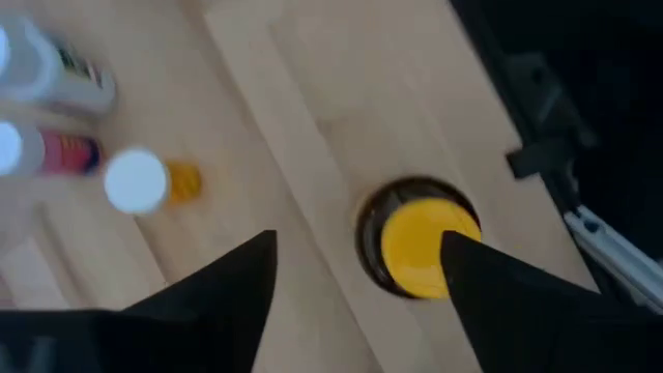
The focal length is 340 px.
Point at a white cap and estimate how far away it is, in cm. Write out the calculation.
Pixel: (137, 180)
Endpoints: (137, 148), (137, 213)
Apparent size = 213 - 148 = 65 px
True size ≈ 4.6 cm
Depth = focal length * true size / apparent size = 340 * 4.6 / 65 = 24.1 cm
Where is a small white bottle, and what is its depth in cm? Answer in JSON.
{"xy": [54, 79], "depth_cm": 23.9}
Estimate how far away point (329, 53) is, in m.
0.296
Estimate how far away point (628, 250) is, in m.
0.278
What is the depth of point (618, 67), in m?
0.291
